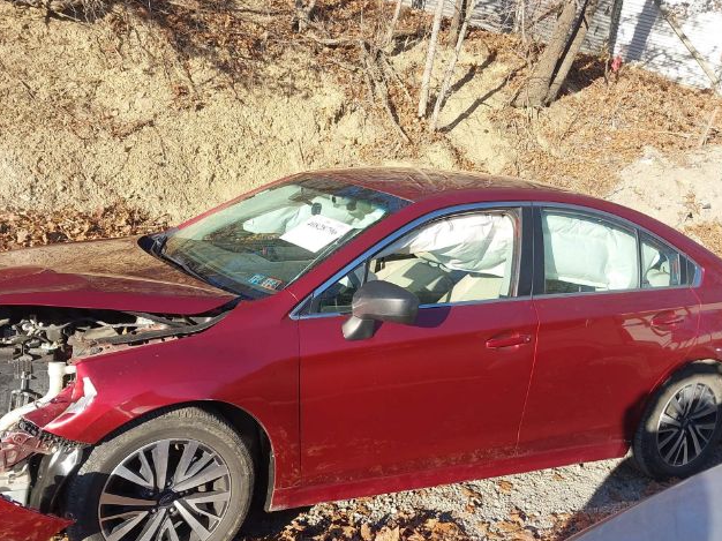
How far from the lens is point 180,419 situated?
3.09 metres

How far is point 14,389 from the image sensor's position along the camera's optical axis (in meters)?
3.31

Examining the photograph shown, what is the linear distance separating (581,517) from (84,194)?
297 inches

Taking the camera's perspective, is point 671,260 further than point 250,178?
No

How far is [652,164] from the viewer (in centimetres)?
1298

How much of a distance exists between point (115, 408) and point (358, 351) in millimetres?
1047

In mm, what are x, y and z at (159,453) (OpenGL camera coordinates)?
(-807, -735, -3093)

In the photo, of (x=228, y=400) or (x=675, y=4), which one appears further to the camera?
(x=675, y=4)

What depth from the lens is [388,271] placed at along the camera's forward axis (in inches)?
151

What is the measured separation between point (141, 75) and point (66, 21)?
1245 mm

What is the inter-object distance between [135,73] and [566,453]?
8.85m

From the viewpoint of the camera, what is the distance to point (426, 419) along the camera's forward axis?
12.0ft

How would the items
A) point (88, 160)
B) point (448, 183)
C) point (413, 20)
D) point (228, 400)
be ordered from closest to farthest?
point (228, 400)
point (448, 183)
point (88, 160)
point (413, 20)

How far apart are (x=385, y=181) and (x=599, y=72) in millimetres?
12884

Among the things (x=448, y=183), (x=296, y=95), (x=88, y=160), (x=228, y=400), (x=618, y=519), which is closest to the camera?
(x=618, y=519)

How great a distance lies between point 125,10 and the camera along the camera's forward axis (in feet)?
37.4

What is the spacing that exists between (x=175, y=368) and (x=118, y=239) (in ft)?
5.81

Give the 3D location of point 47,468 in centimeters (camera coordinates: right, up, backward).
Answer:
(-120, -76, -295)

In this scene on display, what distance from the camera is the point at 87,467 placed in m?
2.97

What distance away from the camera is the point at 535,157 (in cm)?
1314

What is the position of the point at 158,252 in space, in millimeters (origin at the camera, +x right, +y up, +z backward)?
(-1105, 100, -4259)

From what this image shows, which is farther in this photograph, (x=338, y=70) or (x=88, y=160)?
(x=338, y=70)

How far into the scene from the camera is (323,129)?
39.2 feet
